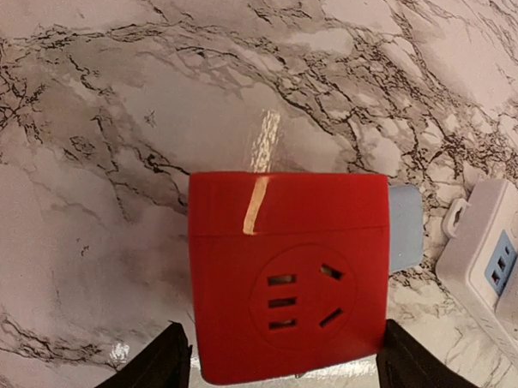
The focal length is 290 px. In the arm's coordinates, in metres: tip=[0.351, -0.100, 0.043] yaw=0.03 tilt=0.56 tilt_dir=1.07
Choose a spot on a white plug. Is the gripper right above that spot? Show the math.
White plug: at (517, 295)
Where the gripper would land: (282, 338)
Offset right in the image ≈ 0.152 m
Offset up in the image ≈ -0.015 m (as if seen from straight overhead; perspective puts the point's pixel above the landing spot)
Image right, in the arm's axes = (cos(yaw), sin(yaw)) = (cos(0.03), sin(0.03)) = (1.000, 0.030)
Image up, in the arm's axes = (-sin(yaw), cos(yaw)) = (-0.030, 1.000)
Move = offset right × image right + offset up × image up = 0.152 × (1.000, 0.030) + (-0.015) × (-0.030, 1.000) = (0.152, -0.010) m
Goal = tip + move = (0.351, -0.100) + (0.152, -0.010) = (0.503, -0.110) m
Distance to move = √(0.152² + (-0.010)²) = 0.152 m
Lined up (within 0.02 m)? 0.152 ≥ 0.02, so no
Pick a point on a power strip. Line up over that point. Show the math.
Power strip: at (489, 227)
Where the gripper would land: (282, 338)
Offset right in the image ≈ 0.132 m
Offset up in the image ≈ 0.030 m
Image right, in the arm's axes = (cos(yaw), sin(yaw)) = (cos(0.03), sin(0.03)) = (1.000, 0.030)
Image up, in the arm's axes = (-sin(yaw), cos(yaw)) = (-0.030, 1.000)
Move = offset right × image right + offset up × image up = 0.132 × (1.000, 0.030) + 0.030 × (-0.030, 1.000) = (0.131, 0.034) m
Goal = tip + move = (0.351, -0.100) + (0.131, 0.034) = (0.482, -0.066) m
Distance to move = √(0.131² + 0.034²) = 0.135 m
Lined up before moving (within 0.02 m)? 0.135 ≥ 0.02, so no
